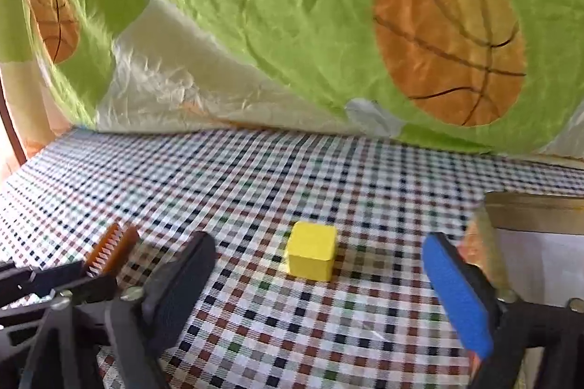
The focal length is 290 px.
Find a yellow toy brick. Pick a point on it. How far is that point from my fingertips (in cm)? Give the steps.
Where the fingertips would meet: at (320, 234), depth ≈ 12.9 cm
Yellow toy brick: at (310, 247), depth ≈ 16.9 cm
Forward = object depth − fingertip depth = 16.9 − 12.9 = 4.0 cm
Right of the fingertips ≈ -0.5 cm
Down from the fingertips ≈ 2.0 cm
Total distance = √(forward² + right² + down²) = √(4.0² + (-0.5)² + 2.0²) = 4.5 cm
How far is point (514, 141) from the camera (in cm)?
25.8
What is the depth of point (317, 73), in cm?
26.1
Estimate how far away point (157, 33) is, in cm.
26.8
